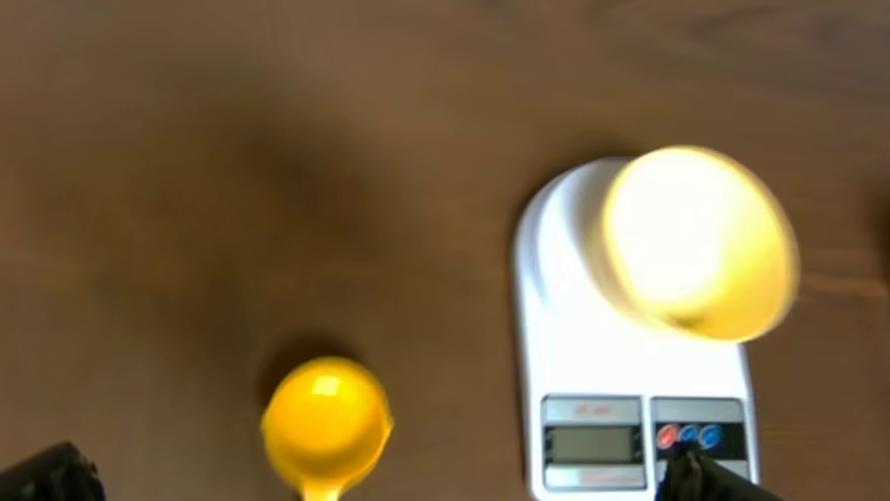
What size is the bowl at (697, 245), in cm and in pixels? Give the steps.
True size ≈ 11.0 cm
Edge pixels: (679, 330), (719, 153)
Apparent size = √((719 - 679)² + (330 - 153)²) = 181 px
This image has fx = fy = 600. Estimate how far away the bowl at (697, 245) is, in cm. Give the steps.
Depth = focal length × true size / apparent size = 600 × 11.0 / 181 = 36.5 cm
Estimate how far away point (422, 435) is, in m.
0.356
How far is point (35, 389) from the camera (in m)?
0.323
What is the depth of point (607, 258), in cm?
33.2
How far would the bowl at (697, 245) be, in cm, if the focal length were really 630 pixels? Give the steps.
Depth = focal length × true size / apparent size = 630 × 11.0 / 181 = 38.3 cm
